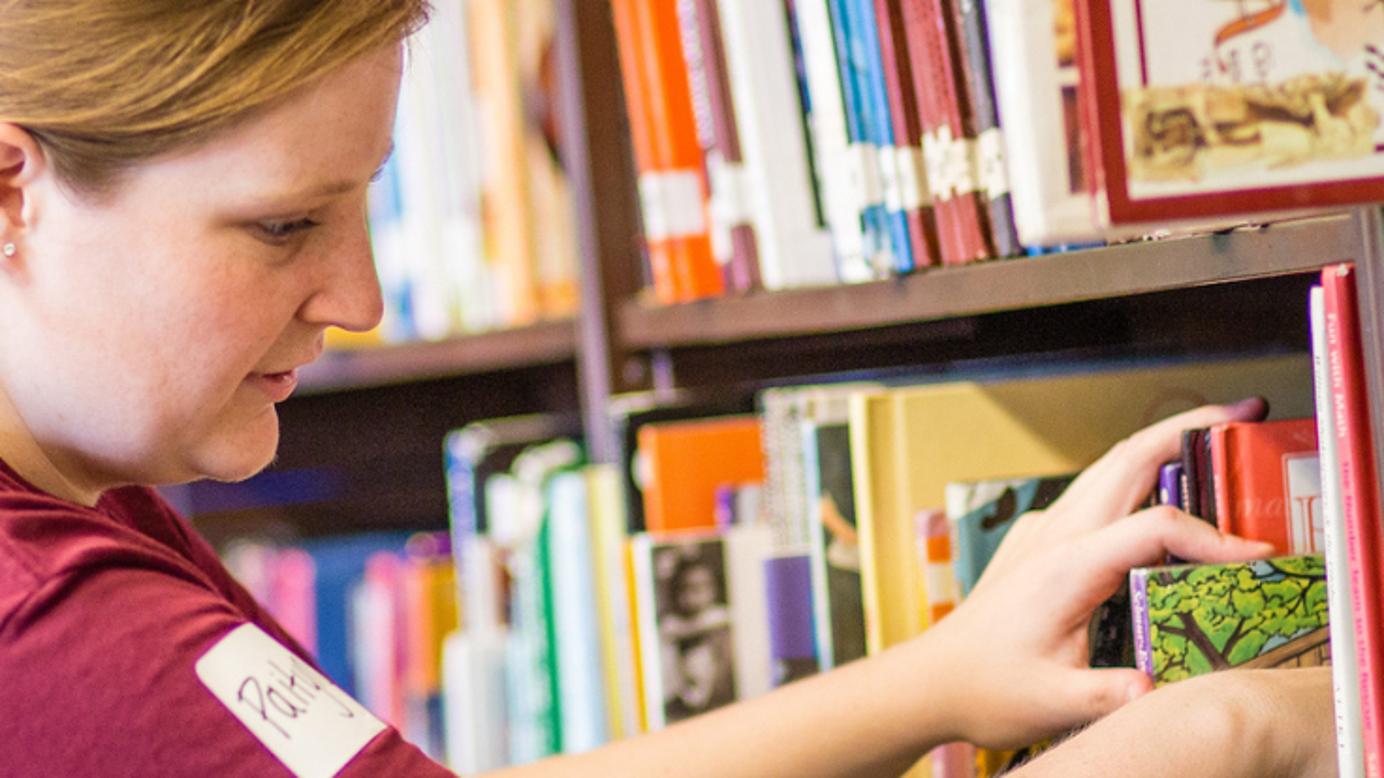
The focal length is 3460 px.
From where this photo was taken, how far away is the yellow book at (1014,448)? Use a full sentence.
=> The camera sees the yellow book at (1014,448) at a depth of 4.5 ft.
